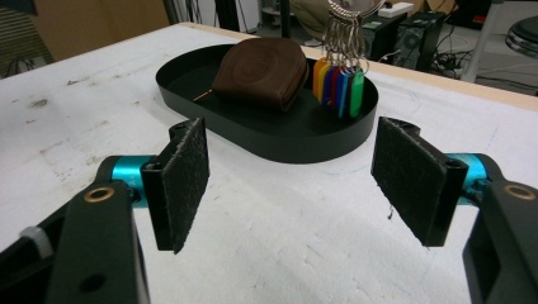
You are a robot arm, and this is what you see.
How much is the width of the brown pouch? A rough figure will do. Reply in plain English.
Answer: The brown pouch is roughly 11 centimetres across.
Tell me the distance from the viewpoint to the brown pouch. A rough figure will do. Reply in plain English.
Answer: The z-distance from the camera to the brown pouch is 31 centimetres.
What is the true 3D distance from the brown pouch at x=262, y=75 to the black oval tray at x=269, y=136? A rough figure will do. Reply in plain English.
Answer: In the real scene, the brown pouch at x=262, y=75 and the black oval tray at x=269, y=136 are separated by 10 centimetres, point to point.
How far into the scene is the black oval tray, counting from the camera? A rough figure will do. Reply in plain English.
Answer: The distance from the camera to the black oval tray is 23 centimetres.
